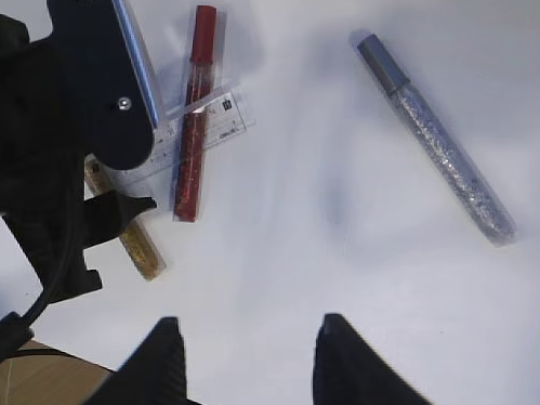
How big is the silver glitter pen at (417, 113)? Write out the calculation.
True span ≈ 13.1 cm
Edge pixels: (363, 37), (509, 241)
Apparent span = √((509 - 363)² + (241 - 37)²) = 251 px
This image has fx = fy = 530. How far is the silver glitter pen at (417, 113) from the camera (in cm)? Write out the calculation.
Distance = focal length × true span / apparent span = 530 × 13.1 / 251 = 27.7 cm
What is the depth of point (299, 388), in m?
0.33
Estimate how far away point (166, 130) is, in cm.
33.8
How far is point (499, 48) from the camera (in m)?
0.27
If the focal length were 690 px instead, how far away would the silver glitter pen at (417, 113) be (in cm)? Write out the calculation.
Distance = focal length × true span / apparent span = 690 × 13.1 / 251 = 36.0 cm
